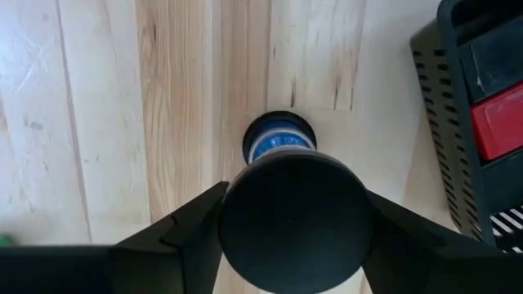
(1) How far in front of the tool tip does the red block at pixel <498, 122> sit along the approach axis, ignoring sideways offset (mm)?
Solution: Around 50 mm.
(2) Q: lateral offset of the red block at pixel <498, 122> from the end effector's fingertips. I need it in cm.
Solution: Right 12.4 cm.
